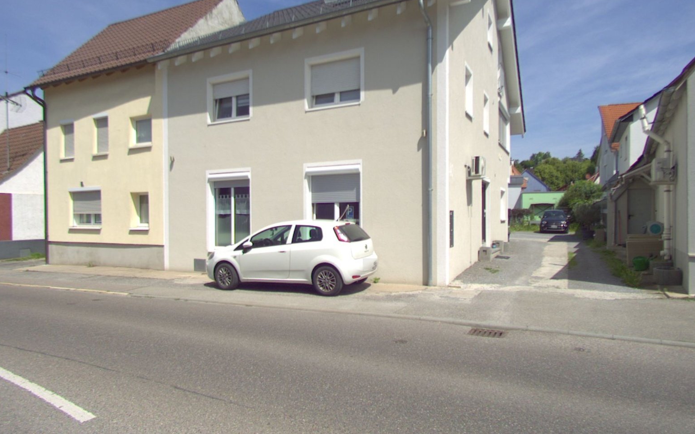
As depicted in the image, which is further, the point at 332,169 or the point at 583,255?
the point at 583,255

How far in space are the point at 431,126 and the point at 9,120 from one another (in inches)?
1011

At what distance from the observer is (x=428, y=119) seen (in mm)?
9835

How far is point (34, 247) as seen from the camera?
1954 cm

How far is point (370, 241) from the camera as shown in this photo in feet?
31.6

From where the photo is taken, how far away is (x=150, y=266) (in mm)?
13644

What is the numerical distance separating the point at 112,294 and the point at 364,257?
18.2ft

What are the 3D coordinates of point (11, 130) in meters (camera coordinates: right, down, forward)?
(-18.27, -4.57, 23.65)

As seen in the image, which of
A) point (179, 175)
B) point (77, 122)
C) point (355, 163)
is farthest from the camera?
point (77, 122)

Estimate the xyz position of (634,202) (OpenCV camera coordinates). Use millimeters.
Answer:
(10249, -484, 16568)

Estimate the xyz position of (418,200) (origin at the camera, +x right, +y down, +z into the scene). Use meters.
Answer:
(1.55, -0.35, 9.87)

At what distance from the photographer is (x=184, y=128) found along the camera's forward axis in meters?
13.0

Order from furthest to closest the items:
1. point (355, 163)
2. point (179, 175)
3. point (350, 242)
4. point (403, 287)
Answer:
point (179, 175)
point (355, 163)
point (403, 287)
point (350, 242)

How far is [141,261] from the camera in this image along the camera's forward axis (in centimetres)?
1381

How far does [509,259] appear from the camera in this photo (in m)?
13.5

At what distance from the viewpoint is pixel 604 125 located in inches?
1586

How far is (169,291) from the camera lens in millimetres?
9728

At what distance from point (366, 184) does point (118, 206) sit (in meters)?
8.73

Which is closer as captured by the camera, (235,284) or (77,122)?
(235,284)

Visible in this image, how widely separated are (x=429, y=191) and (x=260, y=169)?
454cm

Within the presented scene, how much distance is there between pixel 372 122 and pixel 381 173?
116 centimetres

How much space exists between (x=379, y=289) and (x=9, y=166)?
62.3ft

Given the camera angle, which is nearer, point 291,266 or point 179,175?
point 291,266
